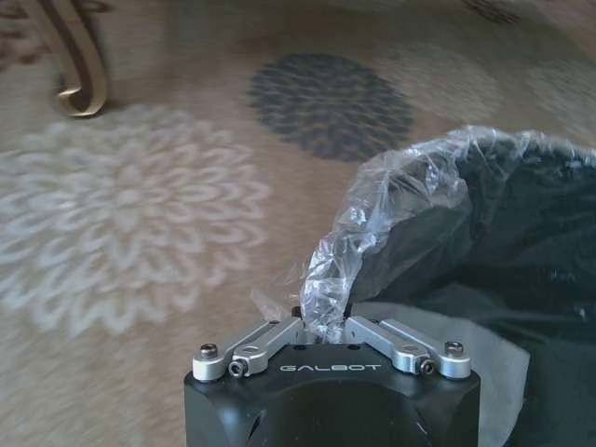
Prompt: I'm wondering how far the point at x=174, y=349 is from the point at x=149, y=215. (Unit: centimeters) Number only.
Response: 21.6

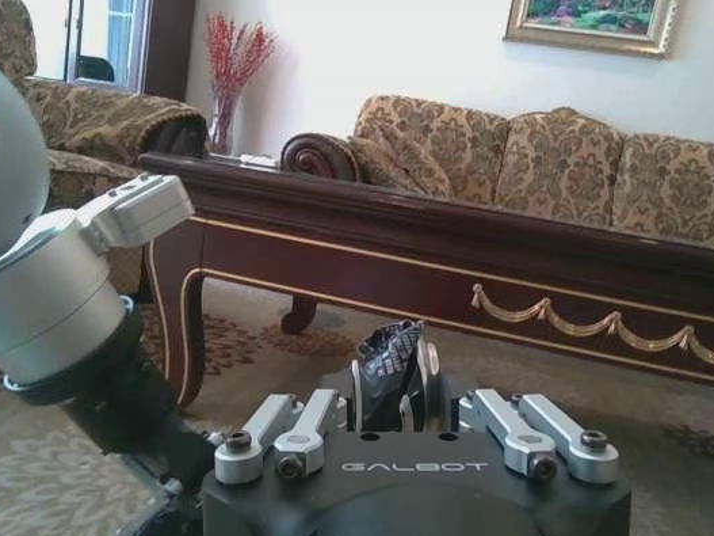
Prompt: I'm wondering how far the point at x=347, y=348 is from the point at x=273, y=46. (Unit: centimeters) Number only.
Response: 208.3

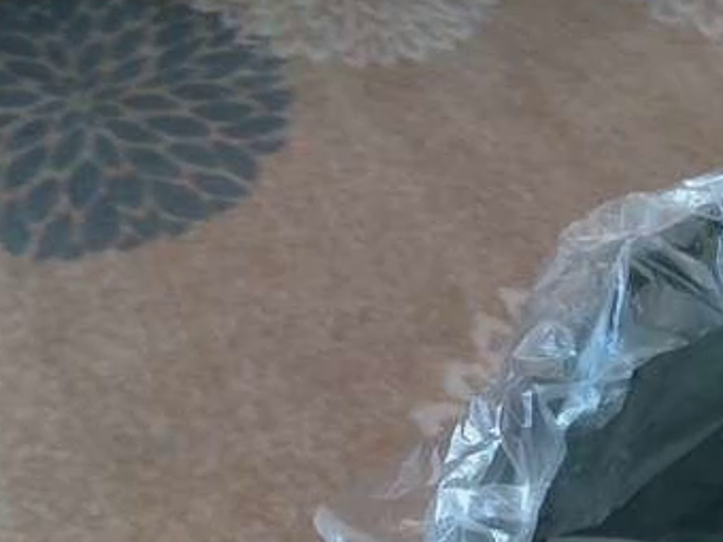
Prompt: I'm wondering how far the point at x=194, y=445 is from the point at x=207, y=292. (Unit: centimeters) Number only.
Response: 13.3

